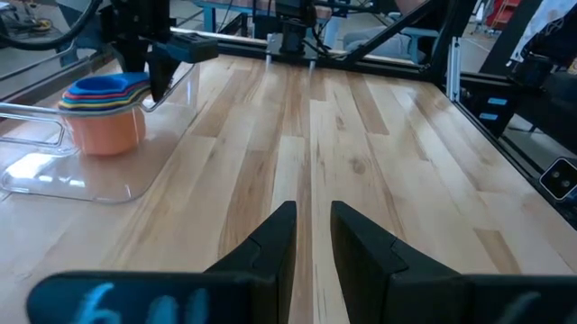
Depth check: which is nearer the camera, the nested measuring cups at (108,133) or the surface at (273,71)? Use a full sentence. Comparing the nested measuring cups at (108,133) with the surface at (273,71), the nearer to the camera is the nested measuring cups at (108,133).
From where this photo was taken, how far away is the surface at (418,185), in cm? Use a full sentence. The depth of the surface at (418,185) is 37.9 centimetres.
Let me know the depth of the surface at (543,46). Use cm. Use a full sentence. Along the camera's viewing axis, the surface at (543,46) is 69.2 centimetres out.
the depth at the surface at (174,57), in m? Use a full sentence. From where the picture was taken, the surface at (174,57) is about 0.317 metres away.
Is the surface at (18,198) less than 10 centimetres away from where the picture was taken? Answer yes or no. No.
